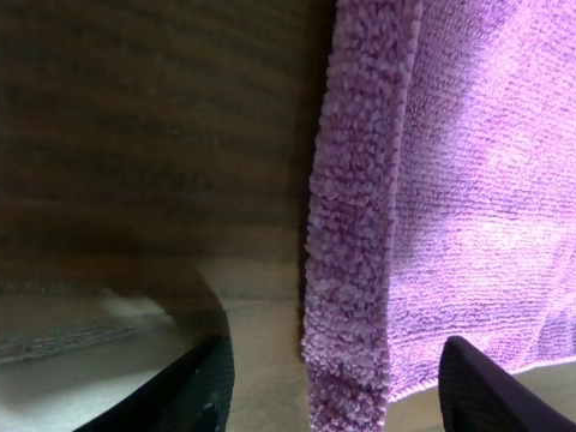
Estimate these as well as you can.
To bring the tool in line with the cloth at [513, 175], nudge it right.
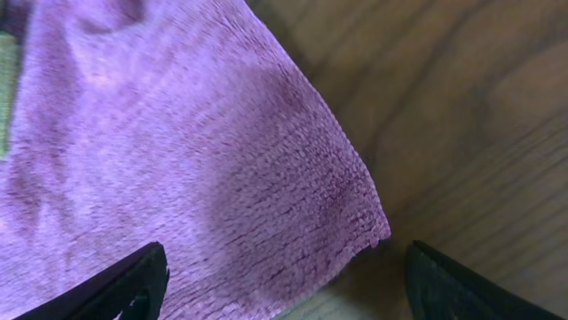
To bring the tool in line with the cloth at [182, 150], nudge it left.
